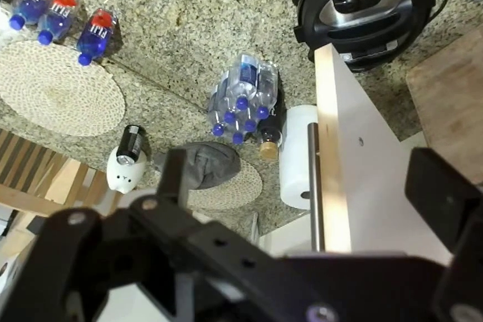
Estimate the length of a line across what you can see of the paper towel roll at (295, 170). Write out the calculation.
Physical span ≈ 30.9 cm
Edge pixels: (292, 206), (301, 105)
Span in pixels = √((301 − 292)² + (206 − 105)²) = 101 px
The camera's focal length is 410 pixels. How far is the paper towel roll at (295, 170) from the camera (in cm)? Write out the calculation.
Distance from the camera = focal length × physical span / span in pixels = 410 × 30.9 / 101 = 125.4 cm
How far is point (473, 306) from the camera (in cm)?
7.1
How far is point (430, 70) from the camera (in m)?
1.072
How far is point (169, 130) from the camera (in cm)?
123.1
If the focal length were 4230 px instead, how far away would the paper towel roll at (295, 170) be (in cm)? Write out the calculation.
Distance from the camera = focal length × physical span / span in pixels = 4230 × 30.9 / 101 = 1294.1 cm
